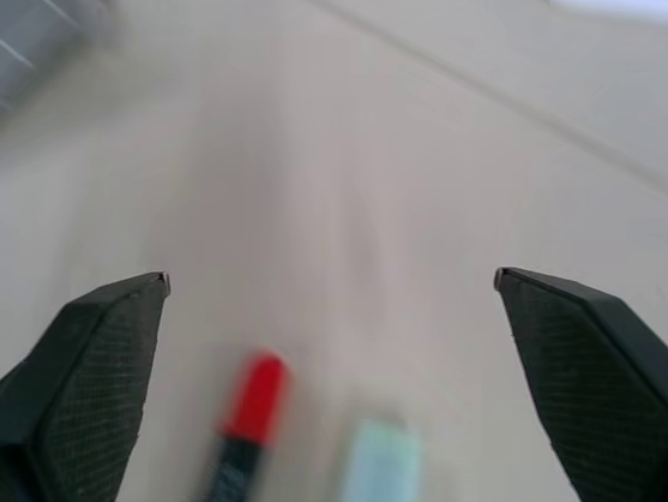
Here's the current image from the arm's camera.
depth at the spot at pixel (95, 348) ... 7 cm.
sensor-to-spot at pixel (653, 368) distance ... 6 cm.
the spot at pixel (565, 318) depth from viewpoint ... 8 cm.
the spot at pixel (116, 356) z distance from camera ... 7 cm.
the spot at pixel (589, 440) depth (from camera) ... 7 cm.
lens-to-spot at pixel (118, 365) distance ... 8 cm.
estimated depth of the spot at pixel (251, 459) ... 16 cm.
